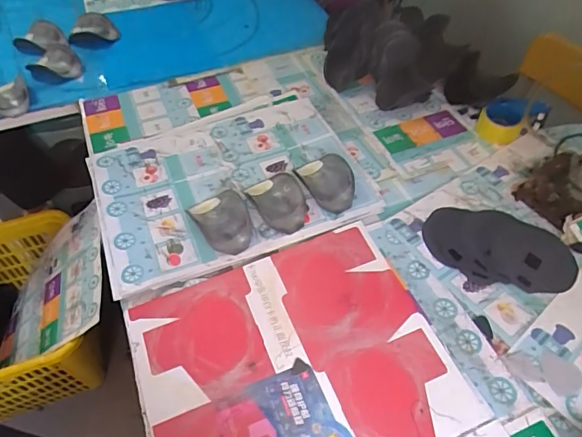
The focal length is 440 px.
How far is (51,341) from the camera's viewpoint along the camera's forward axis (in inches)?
46.50

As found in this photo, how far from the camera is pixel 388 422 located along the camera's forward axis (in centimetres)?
64.9

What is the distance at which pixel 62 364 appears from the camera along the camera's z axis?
1222mm

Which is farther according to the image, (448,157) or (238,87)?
(238,87)

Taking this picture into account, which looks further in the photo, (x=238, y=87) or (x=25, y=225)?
(x=25, y=225)

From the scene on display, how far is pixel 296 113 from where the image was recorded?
112.4 centimetres

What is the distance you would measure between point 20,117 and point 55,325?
567 mm

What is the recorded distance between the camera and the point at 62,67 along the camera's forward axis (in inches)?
49.29

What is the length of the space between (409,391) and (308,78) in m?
0.898

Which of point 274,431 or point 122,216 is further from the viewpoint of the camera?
point 122,216

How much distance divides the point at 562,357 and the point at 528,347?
0.184 feet

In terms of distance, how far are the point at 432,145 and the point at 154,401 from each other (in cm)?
81.7

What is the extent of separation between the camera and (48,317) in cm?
124.6

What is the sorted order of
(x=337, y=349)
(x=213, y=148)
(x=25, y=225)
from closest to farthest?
(x=337, y=349)
(x=213, y=148)
(x=25, y=225)

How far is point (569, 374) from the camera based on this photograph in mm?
707

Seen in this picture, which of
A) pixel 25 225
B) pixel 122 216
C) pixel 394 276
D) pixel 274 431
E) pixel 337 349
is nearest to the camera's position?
pixel 274 431

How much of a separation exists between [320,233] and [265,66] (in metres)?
0.672

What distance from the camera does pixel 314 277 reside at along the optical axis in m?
0.805

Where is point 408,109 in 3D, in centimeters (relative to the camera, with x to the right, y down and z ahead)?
(31.0, -28.5, 115.1)

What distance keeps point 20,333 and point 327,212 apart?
1079mm

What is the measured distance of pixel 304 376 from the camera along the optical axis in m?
0.689

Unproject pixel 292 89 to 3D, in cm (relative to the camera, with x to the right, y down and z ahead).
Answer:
(0.3, -35.1, 119.6)

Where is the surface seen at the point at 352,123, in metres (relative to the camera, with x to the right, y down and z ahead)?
(0.159, -0.245, 1.132)
